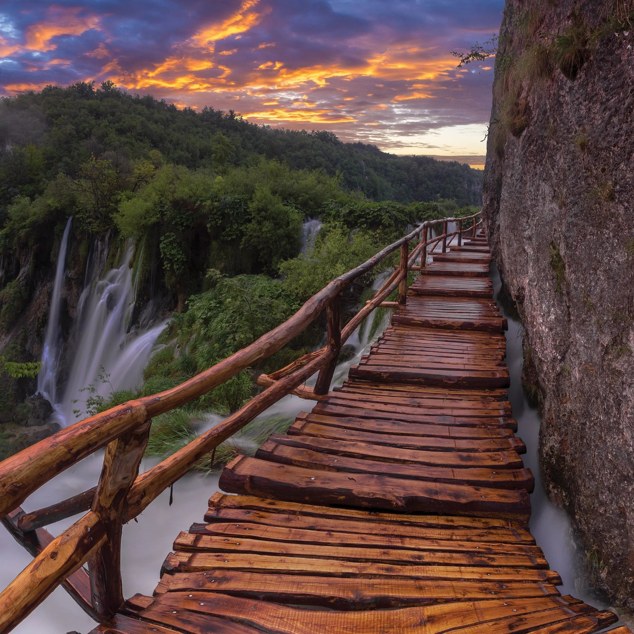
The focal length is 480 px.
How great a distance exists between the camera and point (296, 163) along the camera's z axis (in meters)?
42.3

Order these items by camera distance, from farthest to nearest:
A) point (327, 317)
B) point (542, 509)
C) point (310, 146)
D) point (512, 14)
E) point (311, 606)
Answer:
point (310, 146)
point (512, 14)
point (327, 317)
point (542, 509)
point (311, 606)

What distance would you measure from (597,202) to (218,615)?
8.65 ft

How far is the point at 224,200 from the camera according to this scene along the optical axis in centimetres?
1719

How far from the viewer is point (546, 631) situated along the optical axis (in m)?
1.68

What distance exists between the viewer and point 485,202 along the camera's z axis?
1250 cm

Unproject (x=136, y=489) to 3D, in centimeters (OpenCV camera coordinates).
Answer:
(-68, 65, 180)

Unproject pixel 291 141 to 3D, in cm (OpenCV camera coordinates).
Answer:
(-263, -1797, 4869)

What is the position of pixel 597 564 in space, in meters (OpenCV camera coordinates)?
(1.31, 1.15, 2.22)

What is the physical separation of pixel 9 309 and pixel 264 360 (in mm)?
18190

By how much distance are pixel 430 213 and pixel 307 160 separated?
27.7m

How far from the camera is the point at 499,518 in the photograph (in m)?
2.59

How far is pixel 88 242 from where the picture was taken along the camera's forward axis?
21.6m

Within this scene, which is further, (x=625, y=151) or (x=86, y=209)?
(x=86, y=209)

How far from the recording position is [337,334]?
404 cm

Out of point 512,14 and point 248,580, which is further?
point 512,14

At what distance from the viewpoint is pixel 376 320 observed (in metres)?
10.4

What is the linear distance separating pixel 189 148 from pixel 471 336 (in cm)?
4751

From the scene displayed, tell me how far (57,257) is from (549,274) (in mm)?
24390

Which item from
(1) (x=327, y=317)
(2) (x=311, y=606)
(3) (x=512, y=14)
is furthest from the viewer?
(3) (x=512, y=14)

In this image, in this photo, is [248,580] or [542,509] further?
[542,509]

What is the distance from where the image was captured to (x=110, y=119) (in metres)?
52.0

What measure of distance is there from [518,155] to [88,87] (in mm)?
77218
